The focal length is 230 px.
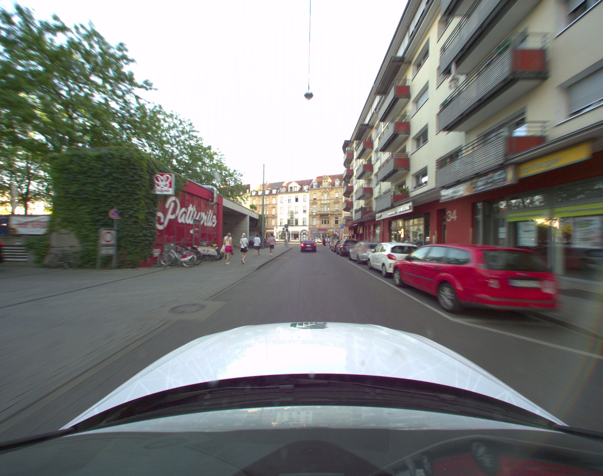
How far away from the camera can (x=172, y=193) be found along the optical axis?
35.9 feet

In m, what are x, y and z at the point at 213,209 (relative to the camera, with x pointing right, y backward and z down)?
(-7.54, -18.55, -2.23)

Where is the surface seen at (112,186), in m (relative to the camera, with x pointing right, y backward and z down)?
(-8.60, -10.04, -2.19)

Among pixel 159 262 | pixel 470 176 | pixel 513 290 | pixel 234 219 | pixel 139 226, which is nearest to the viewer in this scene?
pixel 513 290

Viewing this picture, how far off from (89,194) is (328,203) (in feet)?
203

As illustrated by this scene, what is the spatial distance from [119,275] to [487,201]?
15.9 meters

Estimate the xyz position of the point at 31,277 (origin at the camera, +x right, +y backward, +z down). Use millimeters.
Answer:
(-9987, -8216, 1467)

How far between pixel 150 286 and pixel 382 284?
302 inches

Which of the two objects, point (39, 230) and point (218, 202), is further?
point (218, 202)

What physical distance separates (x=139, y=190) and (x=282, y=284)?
26.0ft

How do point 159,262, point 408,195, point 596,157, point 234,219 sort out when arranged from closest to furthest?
point 596,157
point 159,262
point 408,195
point 234,219

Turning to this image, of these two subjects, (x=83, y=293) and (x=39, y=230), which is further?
(x=39, y=230)

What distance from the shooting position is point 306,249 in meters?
24.9

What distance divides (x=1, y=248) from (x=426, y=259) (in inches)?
580

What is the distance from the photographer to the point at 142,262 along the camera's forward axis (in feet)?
34.2

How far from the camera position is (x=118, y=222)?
1004 cm

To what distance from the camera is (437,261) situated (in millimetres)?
5786

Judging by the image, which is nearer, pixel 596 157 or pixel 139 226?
pixel 596 157

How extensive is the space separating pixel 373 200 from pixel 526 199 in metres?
17.2

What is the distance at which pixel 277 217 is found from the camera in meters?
76.4

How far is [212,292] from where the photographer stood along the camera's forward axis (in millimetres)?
6681

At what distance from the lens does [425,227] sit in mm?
16227

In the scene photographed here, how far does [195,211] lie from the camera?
15.5m
